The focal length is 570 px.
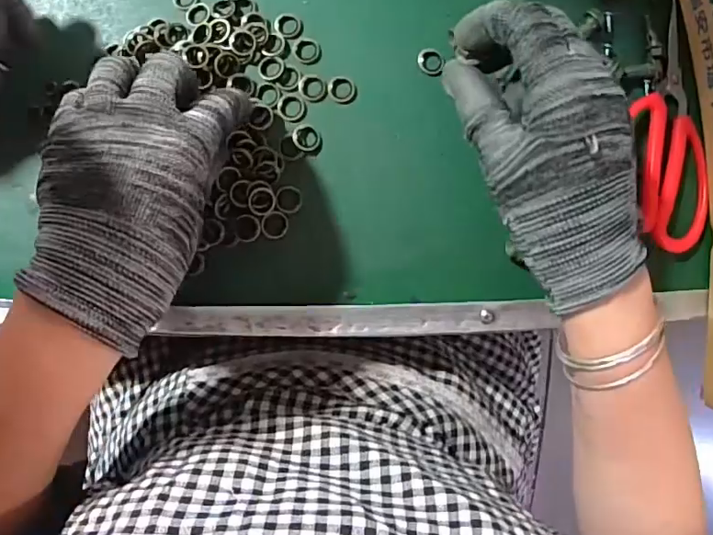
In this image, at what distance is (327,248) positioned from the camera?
31.3 centimetres

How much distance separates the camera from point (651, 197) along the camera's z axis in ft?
1.004

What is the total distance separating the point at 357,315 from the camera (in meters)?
0.313

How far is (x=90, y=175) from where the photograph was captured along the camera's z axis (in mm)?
209

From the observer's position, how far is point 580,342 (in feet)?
0.811

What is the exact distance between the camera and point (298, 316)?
0.312 meters

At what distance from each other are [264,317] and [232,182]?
0.076 meters

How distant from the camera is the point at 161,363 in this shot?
41.1 cm

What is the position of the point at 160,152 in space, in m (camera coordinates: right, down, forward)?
(-0.077, -0.046, 0.213)

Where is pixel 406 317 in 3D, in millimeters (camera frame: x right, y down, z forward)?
(28, 27, 315)

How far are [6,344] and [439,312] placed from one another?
22.2 cm

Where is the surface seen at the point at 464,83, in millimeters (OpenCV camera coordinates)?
(54, -83, 253)

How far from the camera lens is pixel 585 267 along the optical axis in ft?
0.746

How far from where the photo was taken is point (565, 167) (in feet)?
0.710
